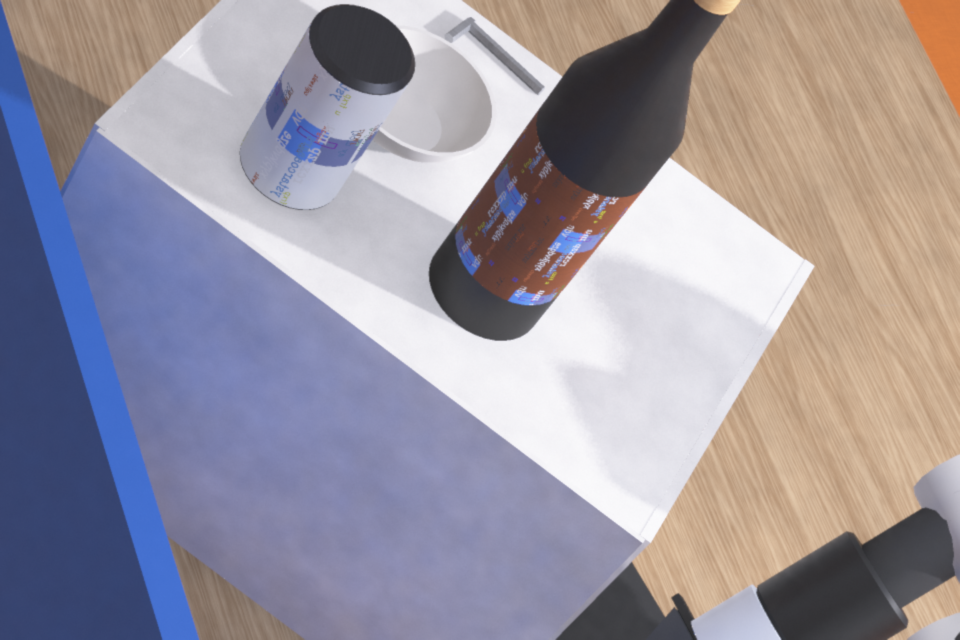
- Roughly how far is the bowl @ (439, 104) from the surface at (254, 577) in the actual scene? Roughly is fine. Tell me briefly.
- roughly 1 foot
- In this picture, how far from the camera is the surface at (177, 269)? Roughly is fine. Tell me briefly.
- I'd say 5 feet.
- From where this photo was taken, how far away is the hex key @ (496, 51)? Roughly is fine. Tell me briefly.
- 5 feet, roughly.
- Let me know the depth of the bowl @ (439, 104). Roughly is fine. Tell me briefly.
- Around 5 feet.
- How far away from the viewer does the surface at (254, 577) sit? Roughly is fine. Tell me briefly.
- Estimated at 5 feet.
- How far back from the lens is the can @ (326, 106)? Roughly is fine. Tell me briefly.
- 5 feet or so.
